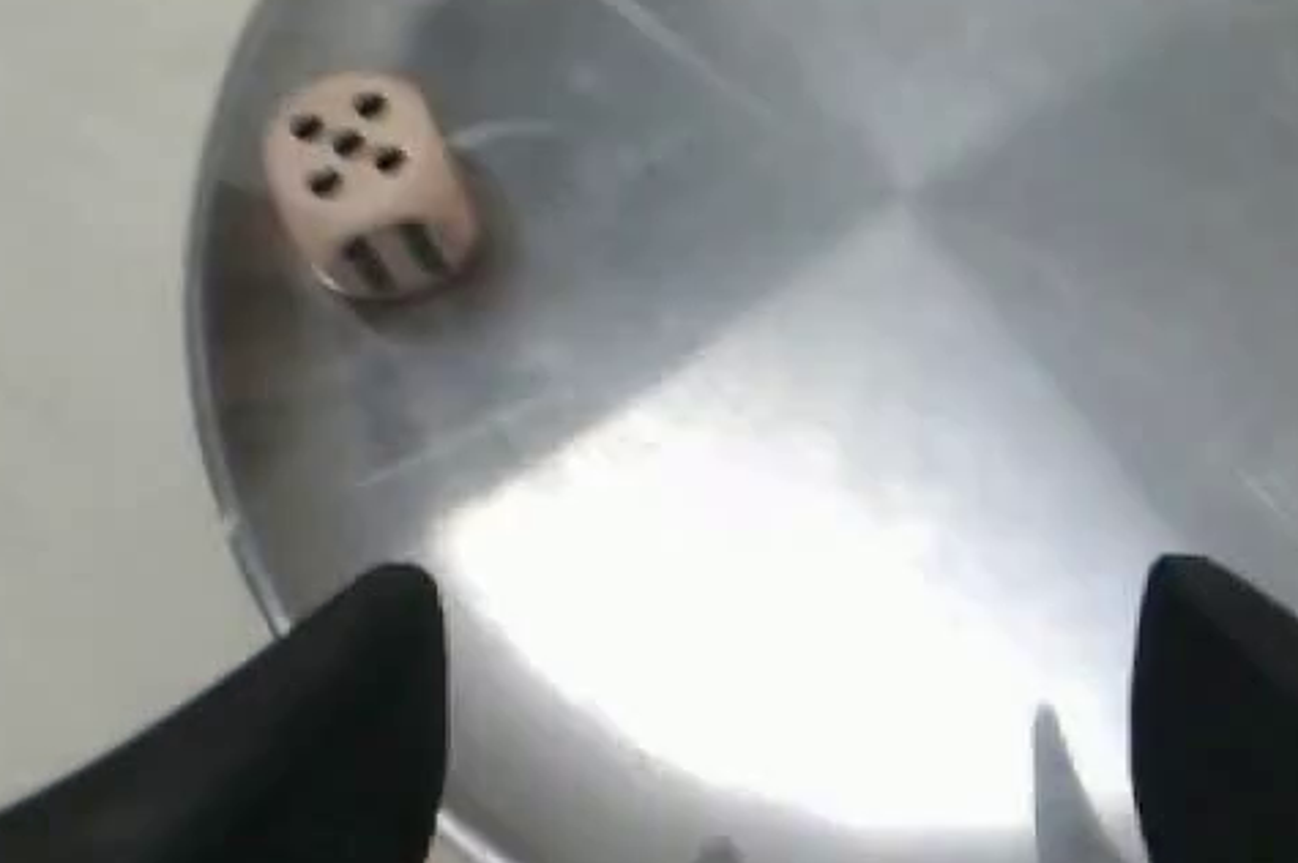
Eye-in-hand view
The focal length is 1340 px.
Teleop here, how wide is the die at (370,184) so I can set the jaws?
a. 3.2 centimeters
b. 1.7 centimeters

a.

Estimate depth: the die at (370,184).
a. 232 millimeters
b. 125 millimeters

a.

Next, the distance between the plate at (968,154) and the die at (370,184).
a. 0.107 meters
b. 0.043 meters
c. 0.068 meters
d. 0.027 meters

a.

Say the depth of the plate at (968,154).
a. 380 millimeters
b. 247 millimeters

b.

